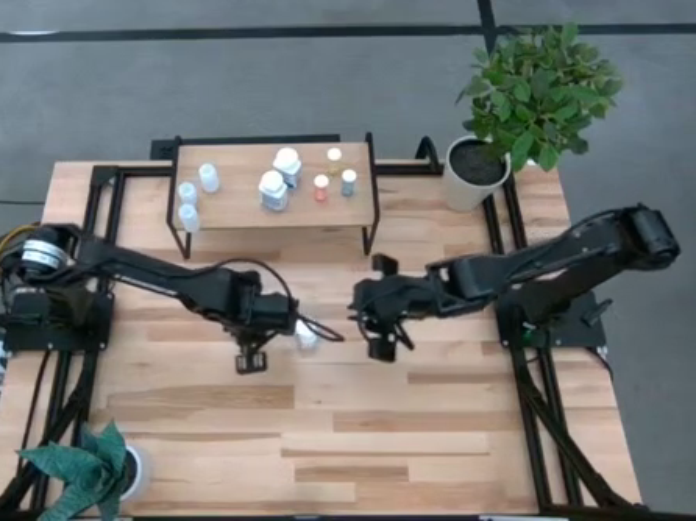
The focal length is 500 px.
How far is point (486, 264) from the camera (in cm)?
70.7
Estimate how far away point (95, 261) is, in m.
0.658
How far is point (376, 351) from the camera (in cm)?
79.8
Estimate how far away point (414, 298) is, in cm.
70.3
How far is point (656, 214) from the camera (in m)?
0.684
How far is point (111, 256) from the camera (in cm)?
67.3
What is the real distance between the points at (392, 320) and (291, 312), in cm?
17.1
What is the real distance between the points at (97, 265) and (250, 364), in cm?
33.0
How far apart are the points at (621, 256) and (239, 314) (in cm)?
54.1
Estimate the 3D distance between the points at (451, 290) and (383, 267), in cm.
15.1
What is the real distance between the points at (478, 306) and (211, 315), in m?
0.384
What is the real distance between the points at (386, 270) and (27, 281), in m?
0.549
